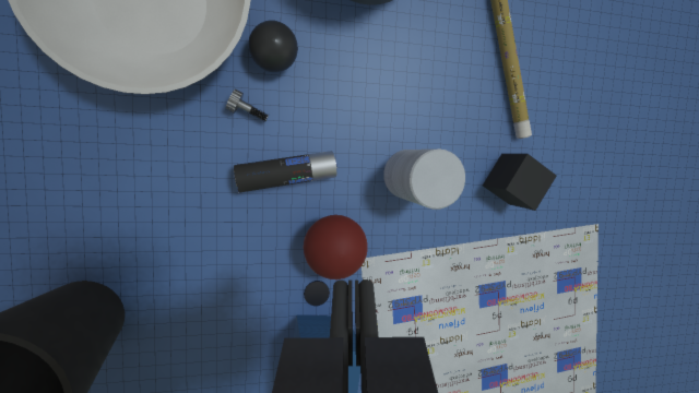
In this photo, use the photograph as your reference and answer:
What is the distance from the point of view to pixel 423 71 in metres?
0.265

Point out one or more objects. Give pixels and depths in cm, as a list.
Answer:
- cube [519, 180]: 25.9 cm
- cylinder [425, 177]: 21.9 cm
- battery [285, 171]: 23.5 cm
- coin [316, 293]: 26.6 cm
- bolt [244, 106]: 23.3 cm
- ball [335, 247]: 22.4 cm

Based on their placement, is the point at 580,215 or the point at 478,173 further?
the point at 580,215

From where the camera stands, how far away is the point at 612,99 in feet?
0.991

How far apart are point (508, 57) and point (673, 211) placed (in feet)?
0.718

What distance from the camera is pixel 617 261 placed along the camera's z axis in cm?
32.4

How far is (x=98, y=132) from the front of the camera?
0.742 feet

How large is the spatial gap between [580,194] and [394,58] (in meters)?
0.194

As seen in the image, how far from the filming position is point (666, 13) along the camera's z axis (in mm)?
303

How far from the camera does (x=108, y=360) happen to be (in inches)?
9.59

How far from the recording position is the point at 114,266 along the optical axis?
0.237 m

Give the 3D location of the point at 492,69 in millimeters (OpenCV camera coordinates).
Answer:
(107, -96, 276)

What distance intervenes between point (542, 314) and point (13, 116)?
403 mm

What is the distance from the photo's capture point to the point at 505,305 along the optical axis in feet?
0.998

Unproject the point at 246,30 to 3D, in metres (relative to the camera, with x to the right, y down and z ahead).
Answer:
(-0.067, -0.107, 0.237)

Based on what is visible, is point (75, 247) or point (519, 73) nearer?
point (75, 247)

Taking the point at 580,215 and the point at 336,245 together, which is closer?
the point at 336,245

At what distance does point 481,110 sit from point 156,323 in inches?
10.88
